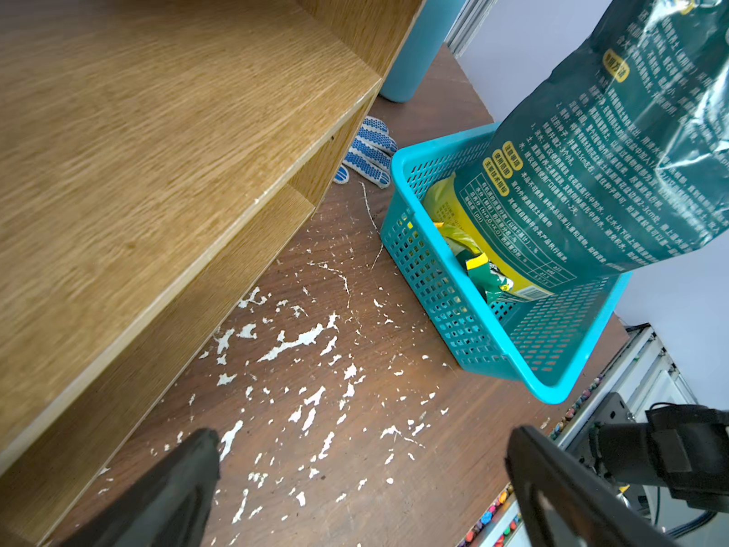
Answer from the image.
* **Camera frame vertical offset sign from the gripper axis for the bag at (642,151):** up
* **the blue basket at (562,322) from gripper fingertips (centimeters):** 36.8
* **end effector approach offset of the bag at (642,151) (centimeters):** 20.4
